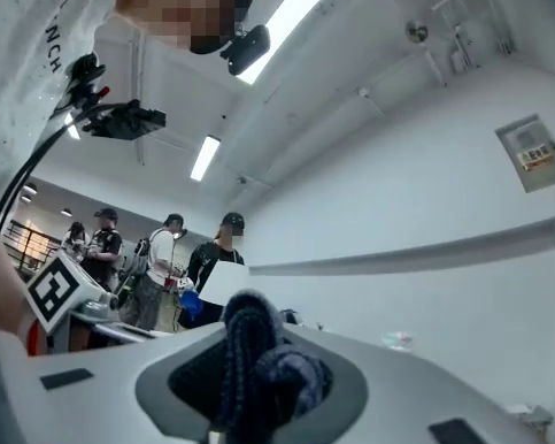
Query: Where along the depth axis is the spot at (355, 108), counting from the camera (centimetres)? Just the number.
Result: 198.9
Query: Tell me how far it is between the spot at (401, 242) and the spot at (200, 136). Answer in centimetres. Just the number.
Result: 353.8
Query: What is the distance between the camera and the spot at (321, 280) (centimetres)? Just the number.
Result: 206.2
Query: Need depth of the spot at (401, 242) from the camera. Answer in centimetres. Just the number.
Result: 140.0
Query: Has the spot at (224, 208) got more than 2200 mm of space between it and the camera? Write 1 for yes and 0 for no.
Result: 1
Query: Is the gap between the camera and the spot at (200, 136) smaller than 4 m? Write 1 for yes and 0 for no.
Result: 1
